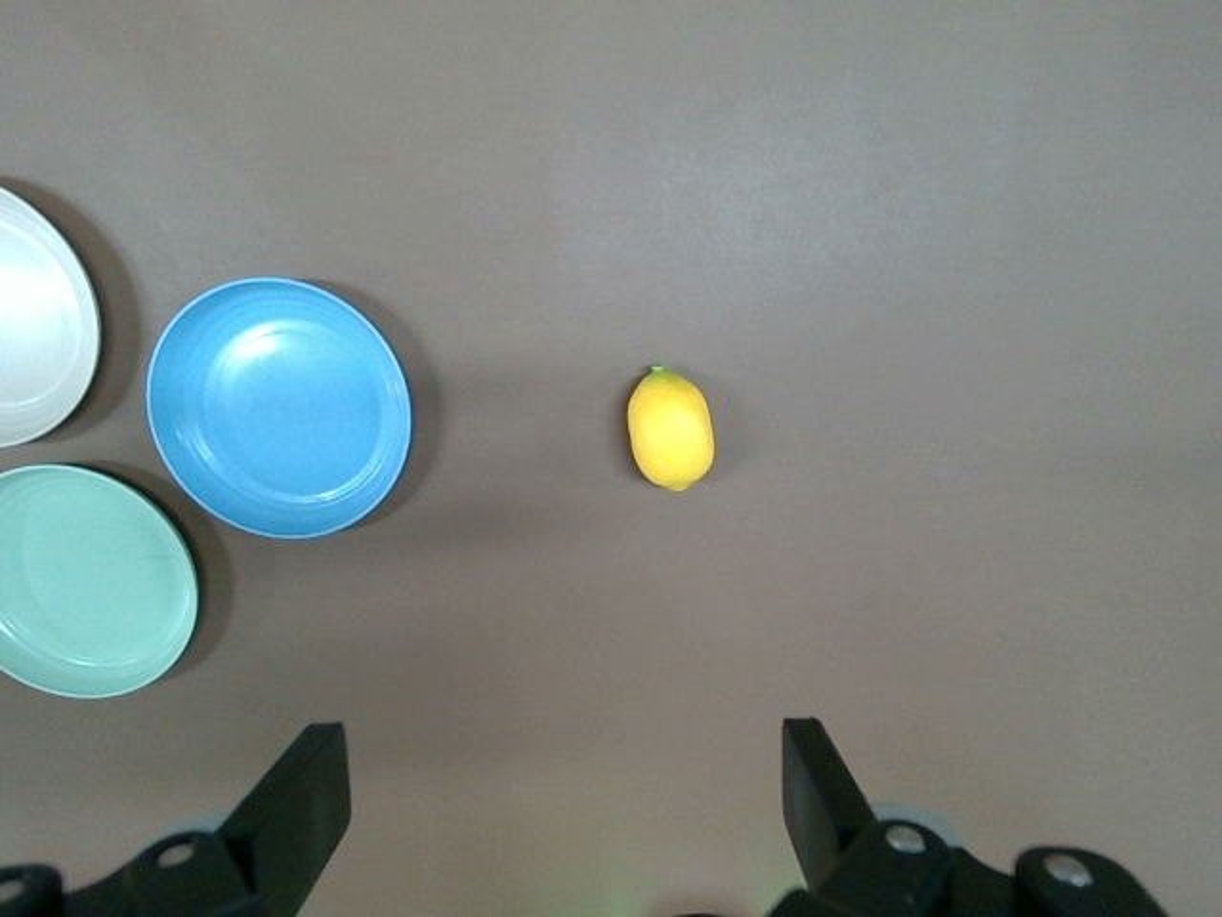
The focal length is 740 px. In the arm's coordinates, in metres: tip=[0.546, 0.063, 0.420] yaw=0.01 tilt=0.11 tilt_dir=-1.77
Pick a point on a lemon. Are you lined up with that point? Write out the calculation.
Lemon: pixel (669, 409)
Where the gripper would land: (609, 415)
Error right in the picture ≈ 0.044 m
Error up in the picture ≈ 0.014 m
Picture right, in the arm's axes = (cos(yaw), sin(yaw)) = (cos(0.01), sin(0.01)) = (1.000, 0.010)
Picture up, in the arm's axes = (-sin(yaw), cos(yaw)) = (-0.010, 1.000)
Move = error right × picture right + error up × picture up = 0.044 × (1.000, 0.010) + 0.014 × (-0.010, 1.000) = (0.044, 0.014) m
Goal = tip + move = (0.546, 0.063) + (0.044, 0.014) = (0.590, 0.077) m
Distance to move = √(0.044² + 0.014²) = 0.046 m
Lined up (within 0.02 m)? 0.046 ≥ 0.02, so no
